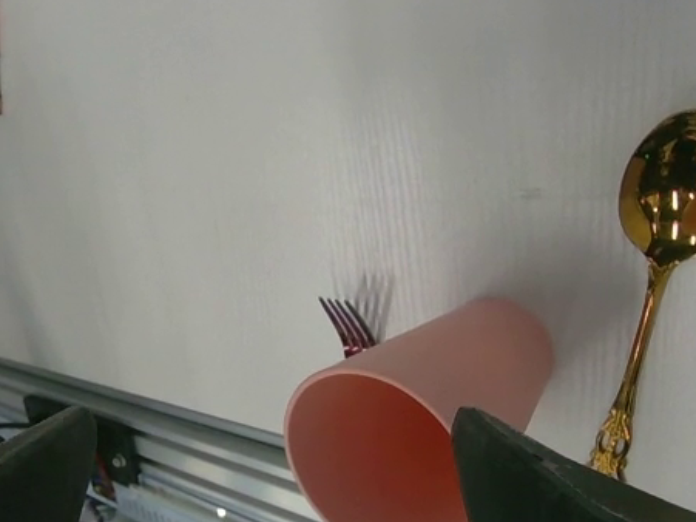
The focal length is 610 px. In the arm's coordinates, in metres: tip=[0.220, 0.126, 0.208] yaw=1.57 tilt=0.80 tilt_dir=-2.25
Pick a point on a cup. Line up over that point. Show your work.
Cup: at (418, 433)
Spot straight below the gripper: (532, 248)
Offset right in the image ≈ -0.020 m
Offset up in the image ≈ -0.080 m
Image right, in the arm's axes = (cos(yaw), sin(yaw)) = (cos(1.57), sin(1.57)) = (0.001, 1.000)
Image up, in the arm's axes = (-sin(yaw), cos(yaw)) = (-1.000, 0.001)
Move = offset right · image right + offset up · image up = -0.020 · (0.001, 1.000) + (-0.080) · (-1.000, 0.001) = (0.080, -0.020) m
Goal = tip + move = (0.220, 0.126) + (0.080, -0.020) = (0.300, 0.106) m
Distance to move = √(0.080² + (-0.020)²) = 0.082 m
Already lined up (within 0.02 m)? 0.082 ≥ 0.02, so no
